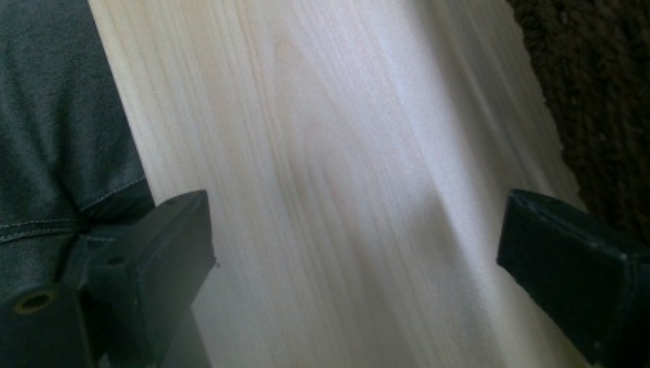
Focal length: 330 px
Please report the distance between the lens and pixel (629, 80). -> Around 9.2 cm.
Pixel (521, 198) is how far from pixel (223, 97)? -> Around 11.3 cm.
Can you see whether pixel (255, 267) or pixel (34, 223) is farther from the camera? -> Pixel (34, 223).
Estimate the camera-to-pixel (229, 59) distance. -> Around 13.7 cm.
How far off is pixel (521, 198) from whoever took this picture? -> Around 8.3 cm.
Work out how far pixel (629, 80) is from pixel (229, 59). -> Around 13.4 cm.
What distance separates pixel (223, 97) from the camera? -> Around 13.7 cm.
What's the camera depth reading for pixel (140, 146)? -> Around 13.7 cm.
